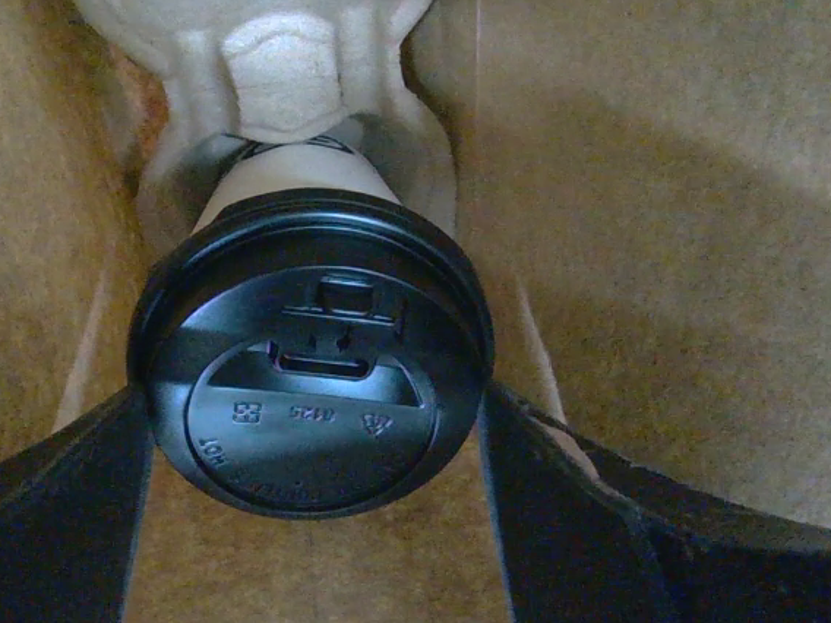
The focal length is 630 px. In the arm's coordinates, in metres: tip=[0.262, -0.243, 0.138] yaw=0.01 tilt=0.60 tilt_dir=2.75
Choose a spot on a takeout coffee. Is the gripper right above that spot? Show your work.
Takeout coffee: pixel (315, 373)
Going straight down, the gripper lands at: (316, 394)
Error right in the image ≈ 0.008 m
Error up in the image ≈ 0.019 m
Image right, in the arm's axes = (cos(yaw), sin(yaw)) = (cos(0.01), sin(0.01)) = (1.000, 0.010)
Image up, in the arm's axes = (-sin(yaw), cos(yaw)) = (-0.010, 1.000)
Move = error right × image right + error up × image up = 0.008 × (1.000, 0.010) + 0.019 × (-0.010, 1.000) = (0.008, 0.019) m
Goal = tip + move = (0.262, -0.243) + (0.008, 0.019) = (0.270, -0.224) m
Distance to move = √(0.008² + 0.019²) = 0.021 m
Lined up (within 0.02 m)? 0.021 ≥ 0.02, so no
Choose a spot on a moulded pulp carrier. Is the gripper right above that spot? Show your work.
Moulded pulp carrier: pixel (278, 50)
Going straight down, the gripper lands at: (316, 394)
Error right in the image ≈ -0.061 m
Error up in the image ≈ 0.051 m
Image right, in the arm's axes = (cos(yaw), sin(yaw)) = (cos(0.01), sin(0.01)) = (1.000, 0.010)
Image up, in the arm's axes = (-sin(yaw), cos(yaw)) = (-0.010, 1.000)
Move = error right × image right + error up × image up = -0.061 × (1.000, 0.010) + 0.051 × (-0.010, 1.000) = (-0.062, 0.050) m
Goal = tip + move = (0.262, -0.243) + (-0.062, 0.050) = (0.200, -0.193) m
Distance to move = √((-0.062)² + 0.050²) = 0.080 m
Lined up (within 0.02 m)? 0.080 ≥ 0.02, so no
